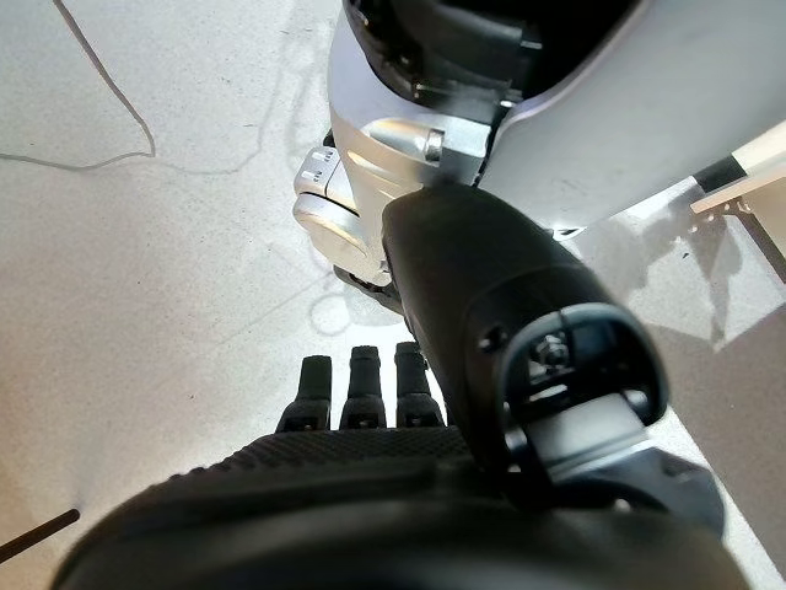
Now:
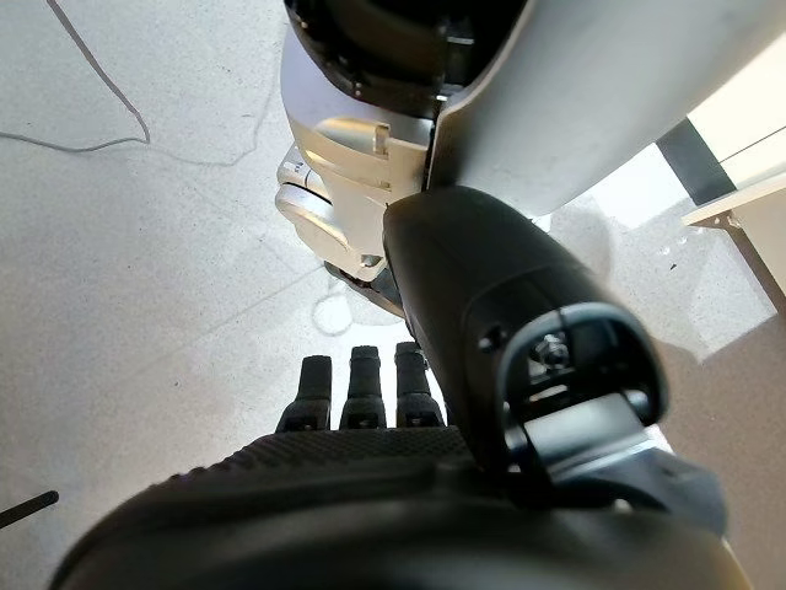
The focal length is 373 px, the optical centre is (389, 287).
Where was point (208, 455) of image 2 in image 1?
hidden
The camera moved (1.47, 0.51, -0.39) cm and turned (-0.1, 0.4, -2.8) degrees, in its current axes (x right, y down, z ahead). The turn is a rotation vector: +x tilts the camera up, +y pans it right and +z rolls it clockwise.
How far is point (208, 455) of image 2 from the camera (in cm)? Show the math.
Match in image 1: hidden, so can't triangulate
Depth ≈ 65.7 cm
